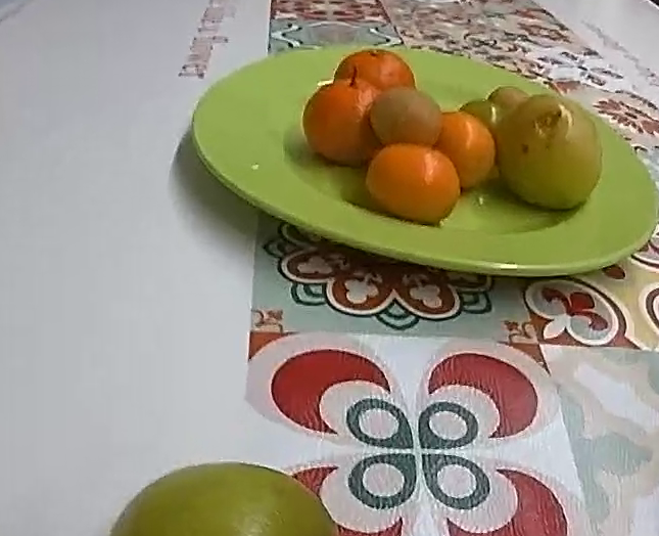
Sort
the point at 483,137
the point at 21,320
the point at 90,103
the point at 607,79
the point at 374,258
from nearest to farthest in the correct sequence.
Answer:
1. the point at 21,320
2. the point at 374,258
3. the point at 483,137
4. the point at 90,103
5. the point at 607,79

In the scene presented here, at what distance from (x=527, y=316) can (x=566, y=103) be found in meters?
0.097

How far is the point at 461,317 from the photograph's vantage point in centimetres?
21.7

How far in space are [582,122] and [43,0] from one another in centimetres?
57.8

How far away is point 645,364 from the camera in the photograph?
0.683 ft

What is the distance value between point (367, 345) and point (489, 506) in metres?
0.066

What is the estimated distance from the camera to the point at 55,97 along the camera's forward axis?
360mm

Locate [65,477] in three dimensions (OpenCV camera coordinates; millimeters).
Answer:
(-71, 56, 153)

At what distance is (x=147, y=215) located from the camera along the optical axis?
253 mm

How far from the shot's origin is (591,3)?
2.372 feet

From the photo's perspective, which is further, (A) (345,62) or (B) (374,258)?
(A) (345,62)

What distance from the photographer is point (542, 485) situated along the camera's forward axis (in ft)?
0.542

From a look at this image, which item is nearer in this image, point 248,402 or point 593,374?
point 248,402

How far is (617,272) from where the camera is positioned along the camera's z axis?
25.0 centimetres

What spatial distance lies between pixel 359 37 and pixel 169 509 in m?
0.427

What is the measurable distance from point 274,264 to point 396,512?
10.7 centimetres

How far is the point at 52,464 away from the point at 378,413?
95 mm

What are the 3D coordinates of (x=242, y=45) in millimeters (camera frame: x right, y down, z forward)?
(-55, -162, 433)

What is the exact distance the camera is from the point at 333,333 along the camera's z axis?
0.671 ft

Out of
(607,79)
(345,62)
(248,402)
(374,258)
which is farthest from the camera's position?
(607,79)

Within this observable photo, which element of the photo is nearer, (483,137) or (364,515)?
(364,515)

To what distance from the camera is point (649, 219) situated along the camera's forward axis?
0.247 metres

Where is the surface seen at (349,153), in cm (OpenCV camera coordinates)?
(1.0, -5.0, 27.1)
